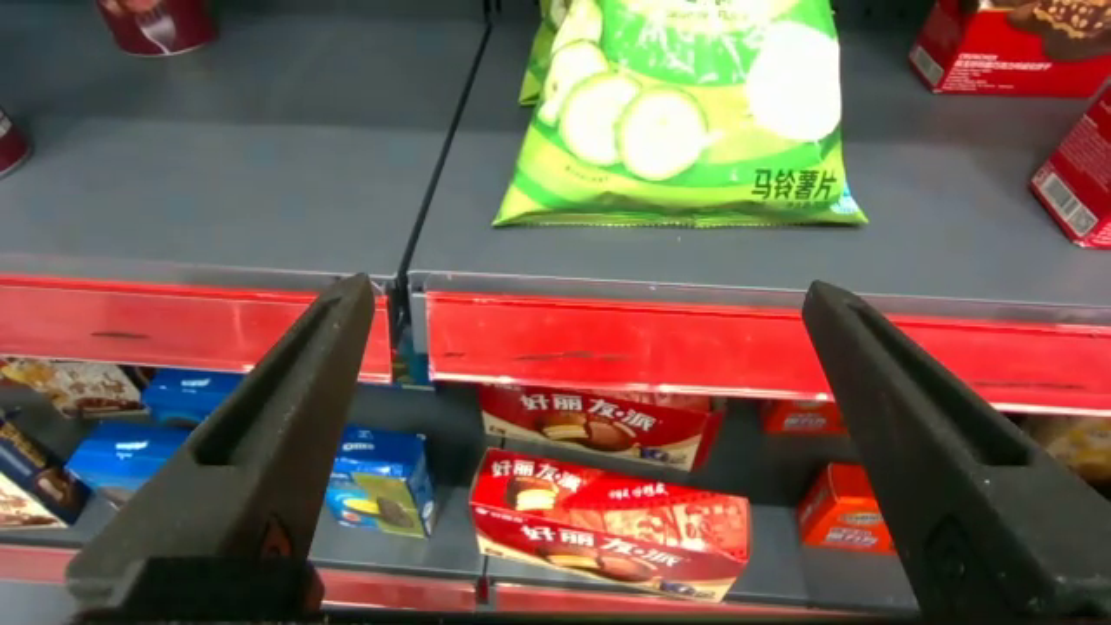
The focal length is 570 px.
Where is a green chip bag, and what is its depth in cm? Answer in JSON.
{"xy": [684, 132], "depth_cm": 24.4}
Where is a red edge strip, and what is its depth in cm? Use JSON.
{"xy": [549, 341], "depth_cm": 25.3}
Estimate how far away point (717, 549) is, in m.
0.48
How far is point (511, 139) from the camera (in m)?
0.33
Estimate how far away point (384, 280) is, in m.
0.26
